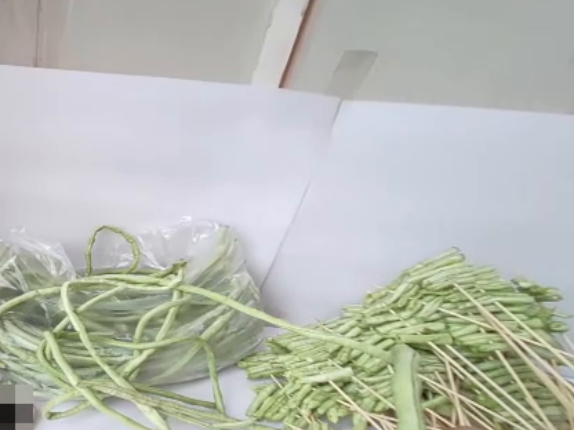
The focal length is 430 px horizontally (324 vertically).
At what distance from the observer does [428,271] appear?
48.2 centimetres

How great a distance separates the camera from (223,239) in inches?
20.19

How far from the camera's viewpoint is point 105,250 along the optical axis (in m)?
0.522

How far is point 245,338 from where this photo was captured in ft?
1.520

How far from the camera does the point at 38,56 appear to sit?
17.83 inches

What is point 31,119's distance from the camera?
0.451m

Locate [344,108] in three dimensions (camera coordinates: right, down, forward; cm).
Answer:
(4.7, -13.8, 53.0)

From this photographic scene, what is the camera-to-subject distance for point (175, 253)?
0.505 metres

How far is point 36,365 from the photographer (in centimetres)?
31.2

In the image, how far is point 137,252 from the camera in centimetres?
52.1
